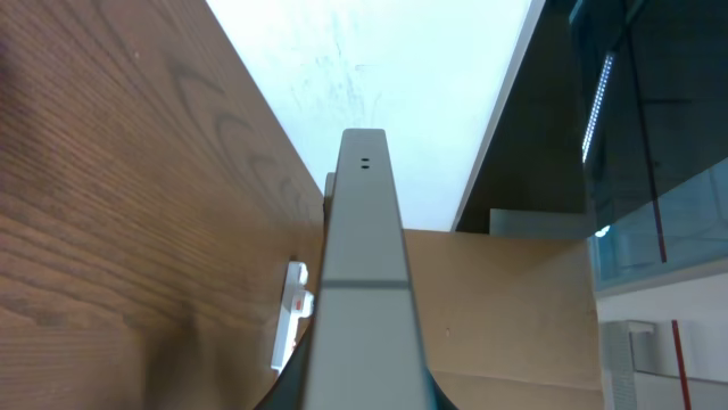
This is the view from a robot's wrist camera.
- closer to camera (the spot at pixel (710,311) vs the spot at pixel (436,144)): The spot at pixel (436,144).
- distance the spot at pixel (436,144) to the spot at pixel (520,39): 11 inches.
- range the spot at pixel (710,311) to the spot at pixel (151,255): 115 inches.
- the spot at pixel (396,17) camera depth: 16 inches.
- which nearer the spot at pixel (520,39) or the spot at pixel (571,379): The spot at pixel (520,39).
